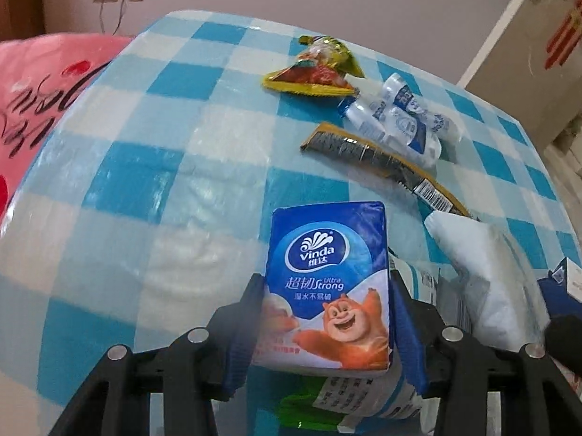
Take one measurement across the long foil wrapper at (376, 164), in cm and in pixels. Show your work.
True size ≈ 11.9 cm
Opposite edges: (310, 134), (460, 202)
Apparent size = √((460 - 310)² + (202 - 134)²) = 165 px
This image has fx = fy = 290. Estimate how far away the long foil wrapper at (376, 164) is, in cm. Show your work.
Depth = focal length · true size / apparent size = 290 · 11.9 / 165 = 20.9 cm
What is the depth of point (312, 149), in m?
0.21
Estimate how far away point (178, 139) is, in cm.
17.4
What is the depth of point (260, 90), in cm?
23.0
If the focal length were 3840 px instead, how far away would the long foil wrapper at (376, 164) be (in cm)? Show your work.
Depth = focal length · true size / apparent size = 3840 · 11.9 / 165 = 276.9 cm
